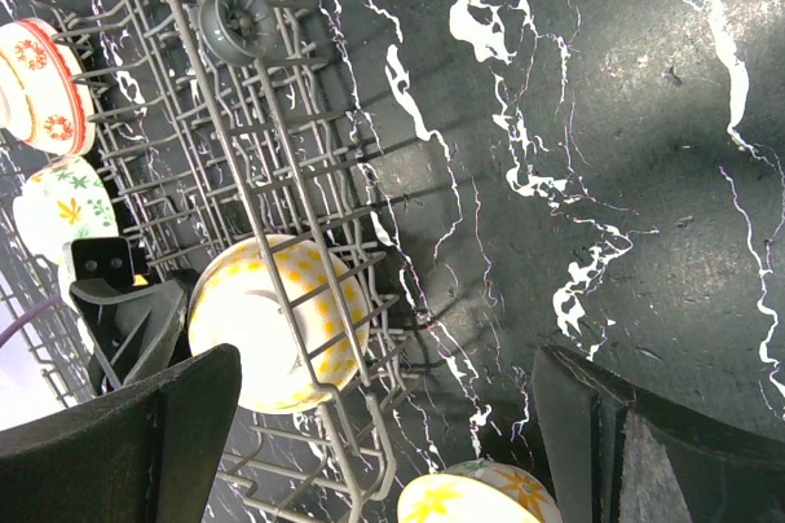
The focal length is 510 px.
range to the bowl at pixel <47, 109> from gripper tips:
43.3 cm
the dish rack at pixel <272, 167> distance (gripper tips):
24.9 cm
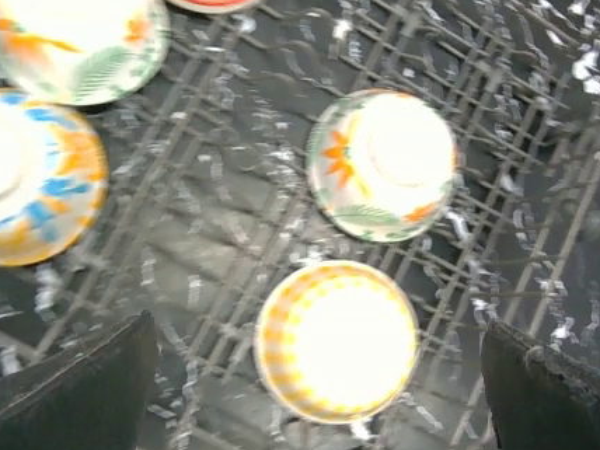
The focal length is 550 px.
range to the dish rack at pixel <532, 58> from gripper tips:
42.6 cm
the yellow bowl at pixel <335, 345> distance (gripper tips):
21.4 cm
